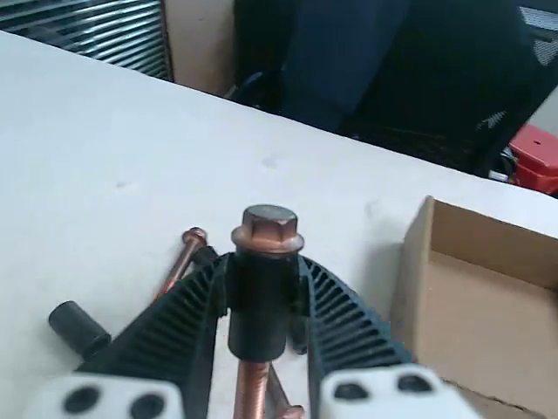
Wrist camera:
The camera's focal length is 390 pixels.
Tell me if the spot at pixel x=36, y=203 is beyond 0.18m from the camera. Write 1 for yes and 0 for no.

1

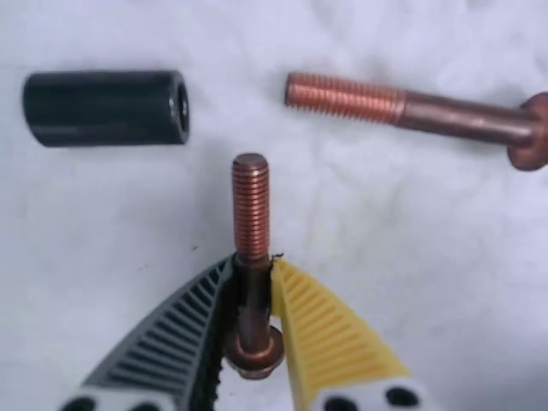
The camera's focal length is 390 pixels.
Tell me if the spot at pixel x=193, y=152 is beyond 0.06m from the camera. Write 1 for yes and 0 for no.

1

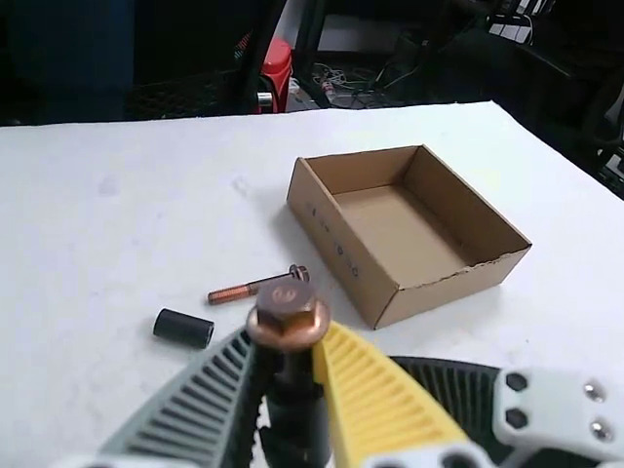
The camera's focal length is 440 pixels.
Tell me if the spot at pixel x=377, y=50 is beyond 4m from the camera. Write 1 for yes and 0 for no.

0

